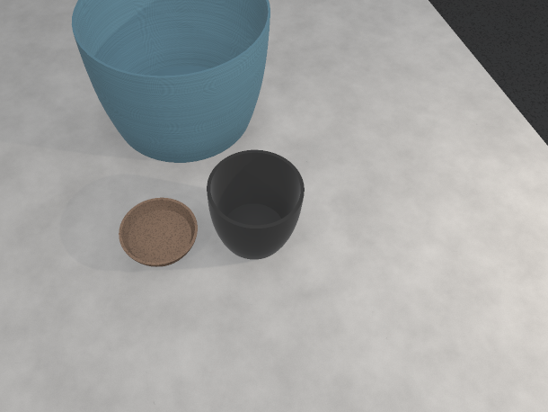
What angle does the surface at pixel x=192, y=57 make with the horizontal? About 75°
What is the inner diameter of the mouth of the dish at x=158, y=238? About 89 mm
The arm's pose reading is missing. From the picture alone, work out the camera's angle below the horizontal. About 55°
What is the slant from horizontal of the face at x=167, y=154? About 76°
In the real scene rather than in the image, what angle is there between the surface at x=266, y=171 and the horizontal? About 87°
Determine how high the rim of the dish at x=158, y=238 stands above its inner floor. About 15 mm
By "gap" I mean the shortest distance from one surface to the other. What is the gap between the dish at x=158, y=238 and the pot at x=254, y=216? About 22 mm
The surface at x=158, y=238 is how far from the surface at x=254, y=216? About 124 mm
